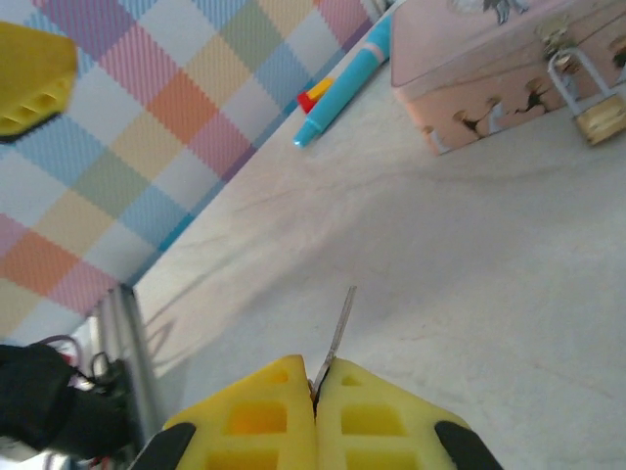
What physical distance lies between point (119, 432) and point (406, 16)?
534 millimetres

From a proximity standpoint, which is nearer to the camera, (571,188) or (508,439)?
(508,439)

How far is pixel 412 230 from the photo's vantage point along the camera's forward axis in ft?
1.119

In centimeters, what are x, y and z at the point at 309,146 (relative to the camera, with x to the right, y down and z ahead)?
(0.2, -12.8, 54.8)

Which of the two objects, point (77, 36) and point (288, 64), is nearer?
point (77, 36)

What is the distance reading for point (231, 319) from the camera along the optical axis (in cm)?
42.3

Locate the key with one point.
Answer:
(339, 330)

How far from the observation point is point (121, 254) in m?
0.676

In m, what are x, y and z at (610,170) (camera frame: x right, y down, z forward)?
(0.209, -0.045, 0.263)

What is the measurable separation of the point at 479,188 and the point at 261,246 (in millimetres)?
256

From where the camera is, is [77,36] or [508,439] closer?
[508,439]

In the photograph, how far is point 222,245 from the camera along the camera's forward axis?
1.747ft

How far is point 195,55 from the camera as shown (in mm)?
626

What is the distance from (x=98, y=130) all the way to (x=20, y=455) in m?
0.444

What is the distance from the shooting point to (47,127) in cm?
55.9

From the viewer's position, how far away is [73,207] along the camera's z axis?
612 mm

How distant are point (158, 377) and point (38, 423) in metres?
0.124

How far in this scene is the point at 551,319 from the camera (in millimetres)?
231
